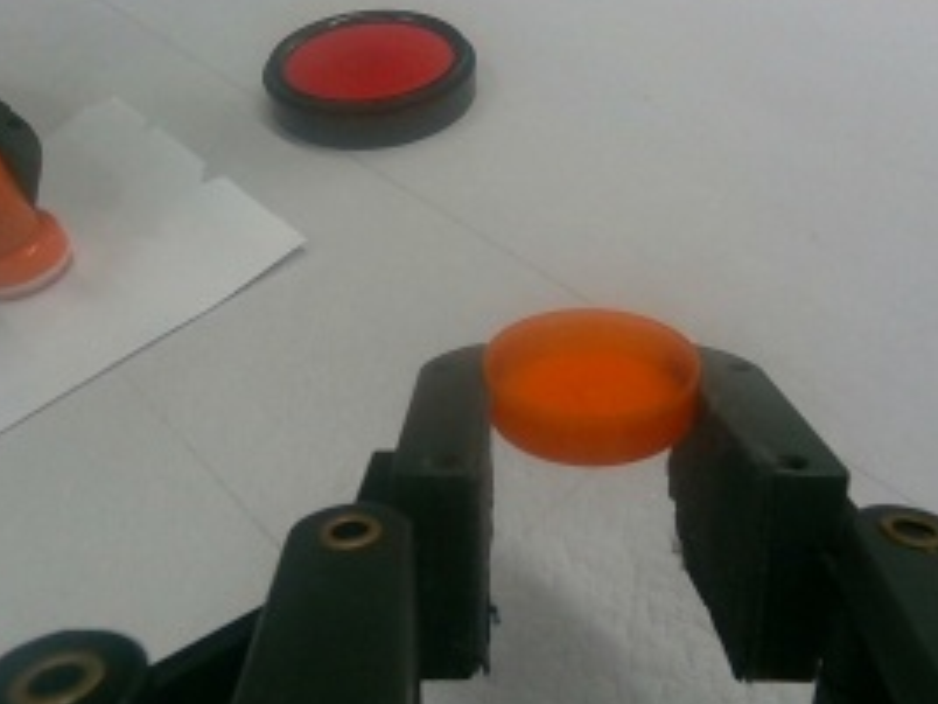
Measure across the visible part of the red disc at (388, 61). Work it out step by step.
Physical span ≈ 5.5 cm
Opposite edges: (288, 61), (453, 61)
Apparent span = 453 - 288 = 165 px
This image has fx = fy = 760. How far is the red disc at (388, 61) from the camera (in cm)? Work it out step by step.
Depth = focal length · physical span / apparent span = 760 · 5.5 / 165 = 25.3 cm
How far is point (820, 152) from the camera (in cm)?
23.0
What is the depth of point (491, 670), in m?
0.130
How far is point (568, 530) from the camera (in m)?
0.147
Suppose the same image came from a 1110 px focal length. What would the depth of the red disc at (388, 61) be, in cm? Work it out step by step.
Depth = focal length · physical span / apparent span = 1110 · 5.5 / 165 = 37.0 cm
